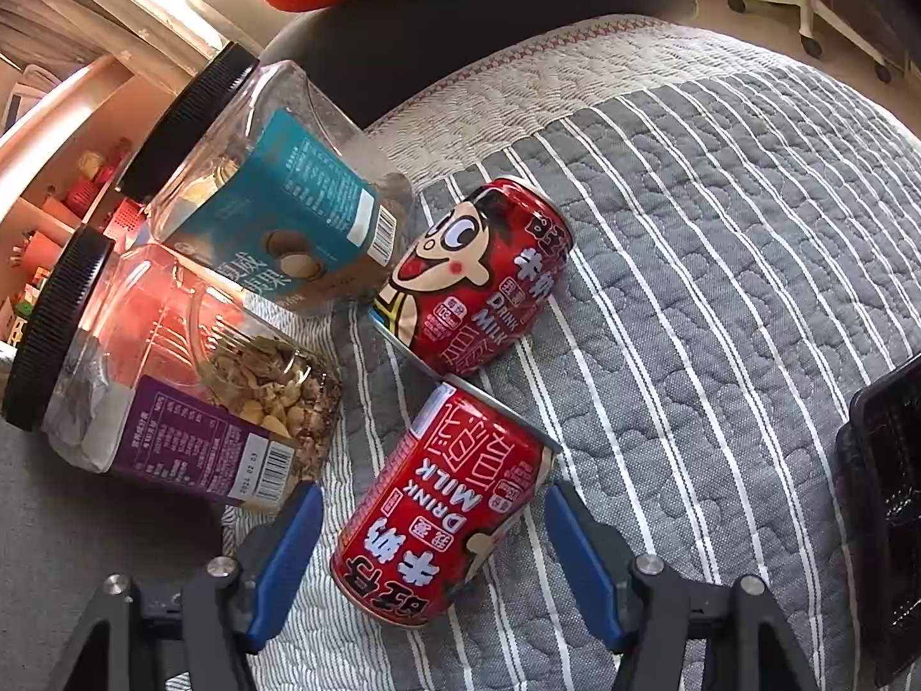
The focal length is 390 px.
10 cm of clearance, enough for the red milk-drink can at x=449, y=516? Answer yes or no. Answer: Yes
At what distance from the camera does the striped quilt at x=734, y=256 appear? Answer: About 13.1 cm
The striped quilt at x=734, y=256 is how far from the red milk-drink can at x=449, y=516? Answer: About 16.8 cm
